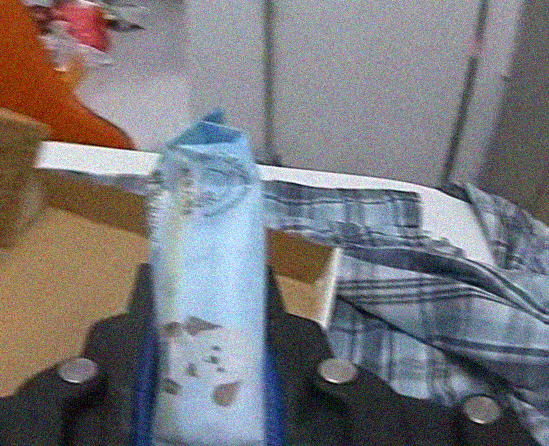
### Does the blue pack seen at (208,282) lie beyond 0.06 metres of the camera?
Yes.

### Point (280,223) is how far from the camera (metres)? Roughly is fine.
0.38 metres.

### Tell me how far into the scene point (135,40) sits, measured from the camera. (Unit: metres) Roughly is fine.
2.59 metres.

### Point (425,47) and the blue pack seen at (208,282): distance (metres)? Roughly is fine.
1.31 metres.

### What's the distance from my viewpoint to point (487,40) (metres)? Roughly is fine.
1.18 metres.

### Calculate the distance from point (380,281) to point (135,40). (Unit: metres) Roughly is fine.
2.67 metres.

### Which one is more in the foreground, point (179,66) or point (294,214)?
Point (294,214).

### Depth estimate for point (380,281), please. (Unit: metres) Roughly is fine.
0.32 metres.

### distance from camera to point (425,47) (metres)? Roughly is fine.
1.23 metres.

